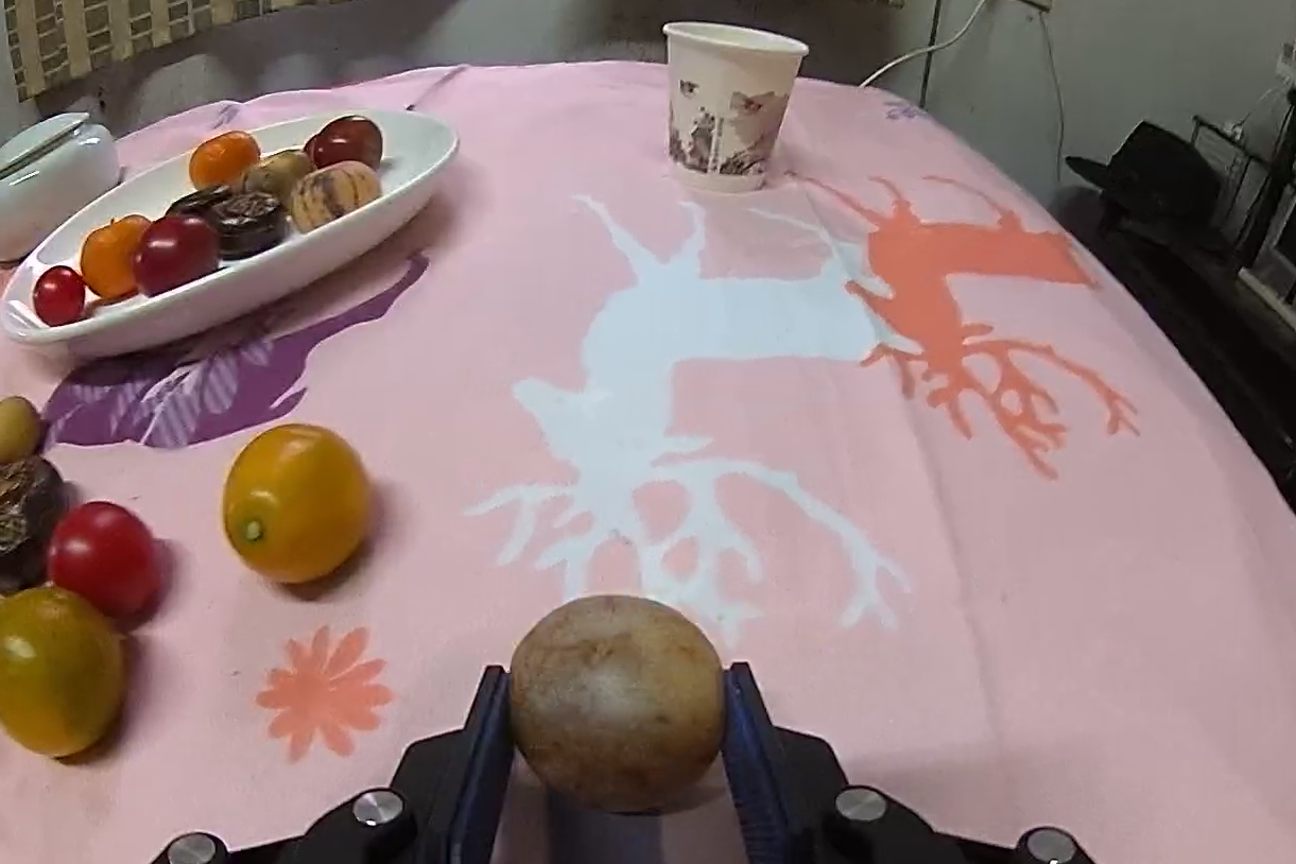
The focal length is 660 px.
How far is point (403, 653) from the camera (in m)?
0.139
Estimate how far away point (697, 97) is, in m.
0.266
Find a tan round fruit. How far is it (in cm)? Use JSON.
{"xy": [616, 703], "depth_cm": 10.2}
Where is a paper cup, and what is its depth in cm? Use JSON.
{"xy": [730, 107], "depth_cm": 26.5}
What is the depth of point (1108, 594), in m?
0.143
